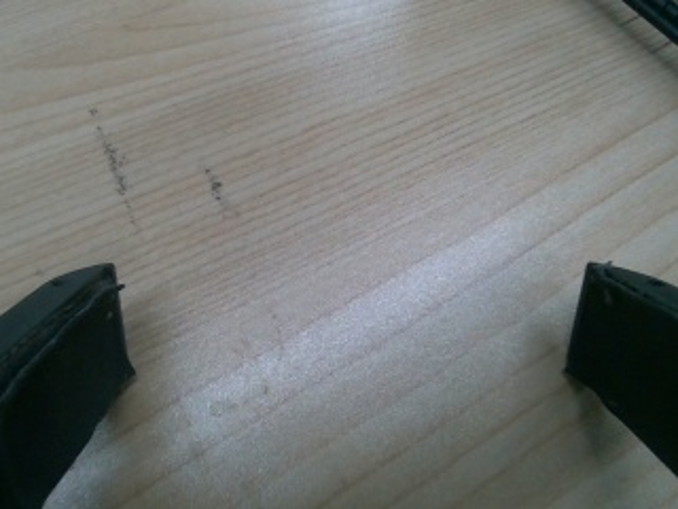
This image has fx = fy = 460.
Does the surface at <429, 429> lie beyond 15 centimetres of the camera?
[A] No [B] Yes
-> [A]
I'm trying to figure out if the surface at <655, 331> or the surface at <1, 306> is closer to the camera. Which?
[A] the surface at <1, 306> [B] the surface at <655, 331>
-> [B]
depth from camera for the surface at <545, 297>
[A] 40.7 centimetres [B] 20.9 centimetres [C] 10.7 centimetres
-> [C]
How far is the surface at <117, 406> from me, looking through this camera?
[A] 13.9 centimetres [B] 9.1 centimetres [C] 5.9 centimetres [D] 3.9 centimetres
-> [B]
